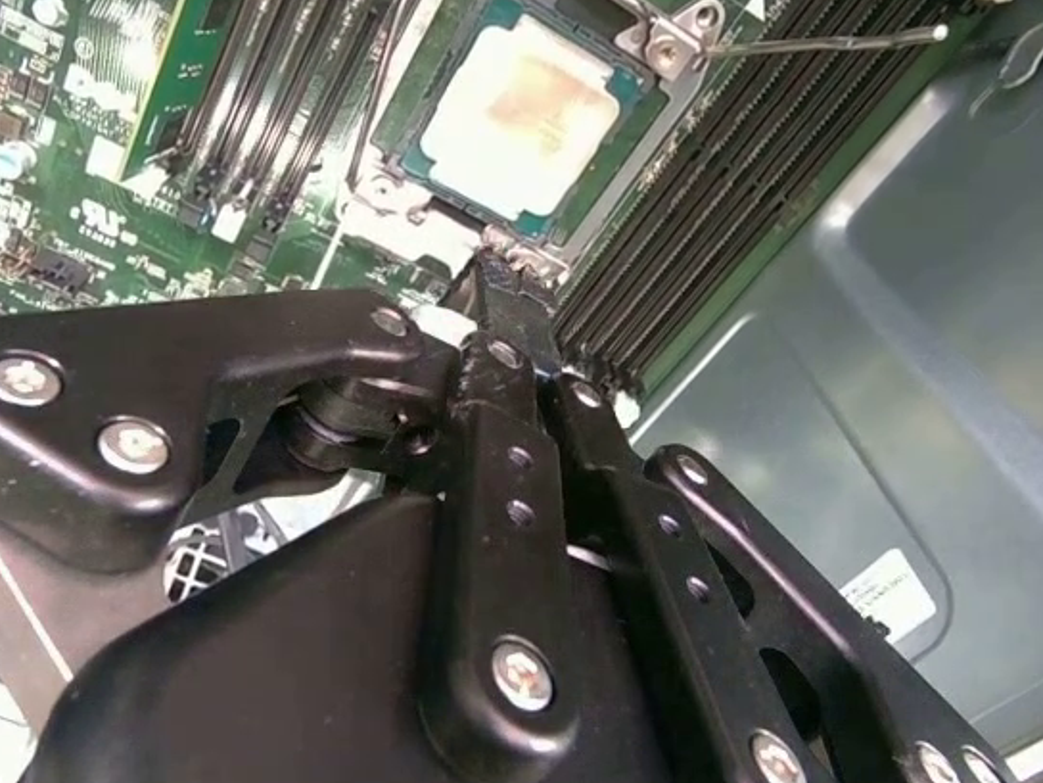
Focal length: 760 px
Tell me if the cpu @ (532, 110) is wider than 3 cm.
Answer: yep
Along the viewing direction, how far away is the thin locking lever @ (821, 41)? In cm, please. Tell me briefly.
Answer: I'd say 15.4 cm.
